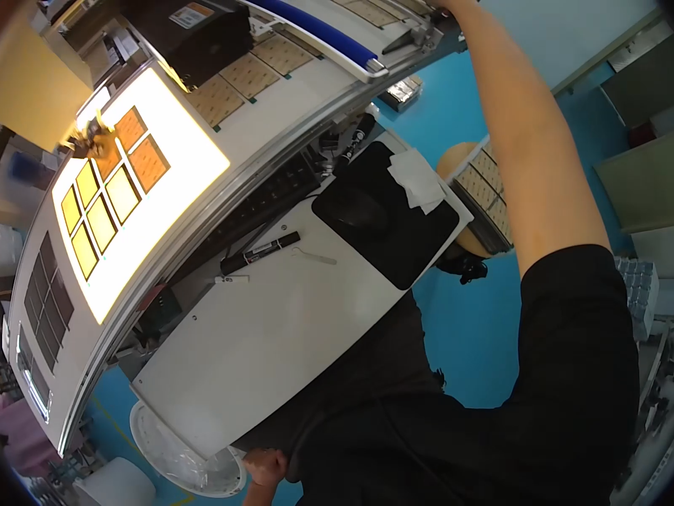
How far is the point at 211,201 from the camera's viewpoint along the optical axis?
10.43 inches

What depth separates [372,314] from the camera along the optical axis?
415mm

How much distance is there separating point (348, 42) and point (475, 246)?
0.465 metres

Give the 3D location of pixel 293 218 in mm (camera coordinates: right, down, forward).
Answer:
(-72, -57, 420)

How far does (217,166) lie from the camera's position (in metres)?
0.263

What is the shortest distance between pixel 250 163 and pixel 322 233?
0.588 ft

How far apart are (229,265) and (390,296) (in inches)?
10.57

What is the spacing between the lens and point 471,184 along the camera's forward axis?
1.460 feet

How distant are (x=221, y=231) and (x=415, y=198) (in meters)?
0.330

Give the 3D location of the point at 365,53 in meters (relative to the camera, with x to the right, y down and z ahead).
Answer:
(0.033, -0.255, 0.258)

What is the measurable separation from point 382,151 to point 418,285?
2.089 ft

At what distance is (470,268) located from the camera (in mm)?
778

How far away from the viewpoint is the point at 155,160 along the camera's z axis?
10.09 inches

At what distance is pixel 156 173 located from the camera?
254 millimetres

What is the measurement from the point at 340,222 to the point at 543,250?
316 mm

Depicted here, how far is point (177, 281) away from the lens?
39.4cm

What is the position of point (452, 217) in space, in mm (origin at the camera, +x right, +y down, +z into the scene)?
(213, -66, 442)

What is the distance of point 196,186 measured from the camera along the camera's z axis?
0.259m
